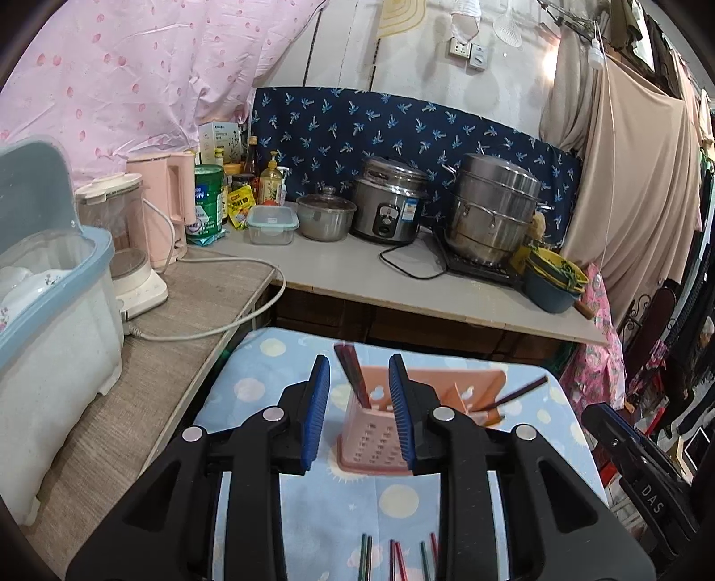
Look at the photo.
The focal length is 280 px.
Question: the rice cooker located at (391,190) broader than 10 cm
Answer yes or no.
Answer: Yes

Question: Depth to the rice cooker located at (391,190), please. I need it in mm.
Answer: 791 mm

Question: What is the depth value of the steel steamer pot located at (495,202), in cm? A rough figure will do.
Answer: 69 cm

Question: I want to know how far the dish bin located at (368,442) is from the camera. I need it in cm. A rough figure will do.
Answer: 26 cm

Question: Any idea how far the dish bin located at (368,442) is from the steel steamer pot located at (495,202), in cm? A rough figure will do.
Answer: 70 cm

